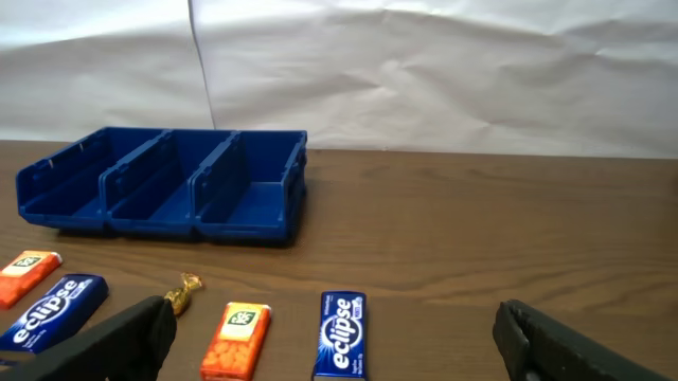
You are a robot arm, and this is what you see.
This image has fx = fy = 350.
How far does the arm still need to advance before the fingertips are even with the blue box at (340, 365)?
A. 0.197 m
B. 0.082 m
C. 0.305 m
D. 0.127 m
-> B
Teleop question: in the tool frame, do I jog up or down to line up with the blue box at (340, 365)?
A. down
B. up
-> A
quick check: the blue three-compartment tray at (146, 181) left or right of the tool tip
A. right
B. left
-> B
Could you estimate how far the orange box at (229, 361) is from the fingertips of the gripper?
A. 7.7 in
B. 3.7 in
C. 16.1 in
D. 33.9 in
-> A
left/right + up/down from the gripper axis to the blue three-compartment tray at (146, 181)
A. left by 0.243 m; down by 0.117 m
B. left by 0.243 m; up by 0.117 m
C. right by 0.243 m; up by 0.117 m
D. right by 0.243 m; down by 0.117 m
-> A
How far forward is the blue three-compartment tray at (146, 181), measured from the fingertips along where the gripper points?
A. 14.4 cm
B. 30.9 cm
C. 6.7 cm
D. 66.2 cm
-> B
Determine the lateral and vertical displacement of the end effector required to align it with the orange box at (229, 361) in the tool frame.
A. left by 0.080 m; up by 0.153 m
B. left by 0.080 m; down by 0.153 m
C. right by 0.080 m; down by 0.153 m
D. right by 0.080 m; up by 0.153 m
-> B
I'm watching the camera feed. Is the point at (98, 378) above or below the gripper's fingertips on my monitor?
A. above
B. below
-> B
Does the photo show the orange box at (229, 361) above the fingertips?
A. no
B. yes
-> A
